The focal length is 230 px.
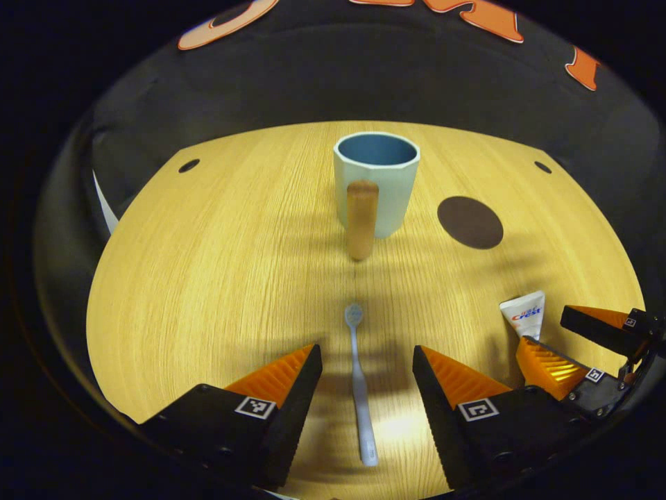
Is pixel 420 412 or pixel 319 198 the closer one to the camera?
pixel 420 412

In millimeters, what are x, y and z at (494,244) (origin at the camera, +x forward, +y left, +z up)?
(215, -191, 9)

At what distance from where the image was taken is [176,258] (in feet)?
0.81

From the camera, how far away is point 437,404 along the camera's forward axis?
7.1 cm

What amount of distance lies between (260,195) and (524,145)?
2.398 feet

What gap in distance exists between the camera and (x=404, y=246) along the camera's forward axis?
0.23 meters

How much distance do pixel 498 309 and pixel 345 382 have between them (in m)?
0.17

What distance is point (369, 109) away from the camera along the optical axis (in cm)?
40.3

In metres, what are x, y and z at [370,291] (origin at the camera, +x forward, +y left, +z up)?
(0.198, -0.034, -0.043)

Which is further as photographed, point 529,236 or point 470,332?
point 529,236

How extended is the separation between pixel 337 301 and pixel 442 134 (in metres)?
0.49

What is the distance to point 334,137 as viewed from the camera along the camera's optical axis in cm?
39.7

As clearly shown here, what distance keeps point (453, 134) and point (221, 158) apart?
0.54 m

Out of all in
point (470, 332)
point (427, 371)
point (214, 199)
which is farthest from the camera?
point (214, 199)

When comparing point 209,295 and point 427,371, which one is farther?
point 209,295

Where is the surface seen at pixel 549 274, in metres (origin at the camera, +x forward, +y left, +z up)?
(0.177, -0.269, -0.035)

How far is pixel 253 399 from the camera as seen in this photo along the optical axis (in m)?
0.07

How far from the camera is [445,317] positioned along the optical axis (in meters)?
0.17

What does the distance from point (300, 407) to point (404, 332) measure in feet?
0.39

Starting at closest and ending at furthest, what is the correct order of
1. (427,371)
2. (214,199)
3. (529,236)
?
1. (427,371)
2. (529,236)
3. (214,199)

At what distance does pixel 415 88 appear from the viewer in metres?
0.34

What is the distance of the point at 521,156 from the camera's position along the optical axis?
14.27 inches

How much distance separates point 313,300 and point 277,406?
0.13 meters
